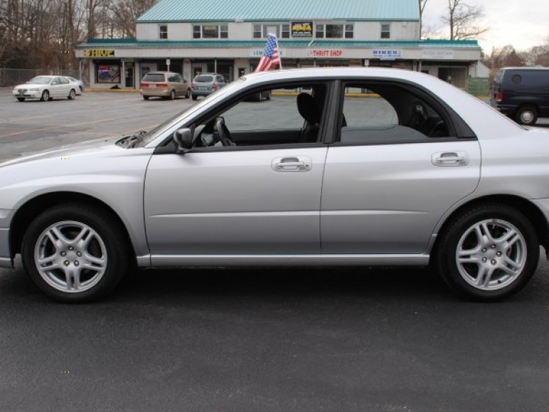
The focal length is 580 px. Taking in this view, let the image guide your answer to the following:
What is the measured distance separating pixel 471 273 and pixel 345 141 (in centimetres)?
135

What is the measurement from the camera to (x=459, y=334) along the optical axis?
12.4 feet

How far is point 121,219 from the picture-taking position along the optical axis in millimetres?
4133

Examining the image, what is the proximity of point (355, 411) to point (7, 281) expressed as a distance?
3.20 m

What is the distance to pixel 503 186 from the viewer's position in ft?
13.3

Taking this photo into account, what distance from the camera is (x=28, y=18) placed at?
194ft

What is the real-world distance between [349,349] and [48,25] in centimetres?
6751

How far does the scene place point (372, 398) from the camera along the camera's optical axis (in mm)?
3040

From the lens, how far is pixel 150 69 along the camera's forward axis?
177 ft

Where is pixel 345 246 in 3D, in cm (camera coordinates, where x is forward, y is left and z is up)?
(415, -51, -29)

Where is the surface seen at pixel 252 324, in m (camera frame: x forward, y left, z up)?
(3.93, 0.14, -0.79)

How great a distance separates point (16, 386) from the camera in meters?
3.17

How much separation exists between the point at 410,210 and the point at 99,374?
2.27m

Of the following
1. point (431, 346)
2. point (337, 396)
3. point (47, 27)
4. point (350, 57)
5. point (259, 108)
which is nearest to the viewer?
point (337, 396)

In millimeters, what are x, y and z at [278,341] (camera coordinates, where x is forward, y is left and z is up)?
(3685, -25, -849)

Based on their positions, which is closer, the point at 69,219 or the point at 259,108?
the point at 69,219

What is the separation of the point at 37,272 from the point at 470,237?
3133 mm

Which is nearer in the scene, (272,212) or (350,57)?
(272,212)

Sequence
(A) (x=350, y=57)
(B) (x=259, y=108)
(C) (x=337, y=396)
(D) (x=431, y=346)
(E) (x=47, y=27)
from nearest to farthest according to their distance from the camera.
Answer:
(C) (x=337, y=396) < (D) (x=431, y=346) < (B) (x=259, y=108) < (A) (x=350, y=57) < (E) (x=47, y=27)

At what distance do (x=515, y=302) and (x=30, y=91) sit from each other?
108ft

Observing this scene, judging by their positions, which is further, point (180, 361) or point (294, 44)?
point (294, 44)

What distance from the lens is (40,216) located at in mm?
4145

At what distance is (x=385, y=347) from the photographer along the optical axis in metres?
3.60
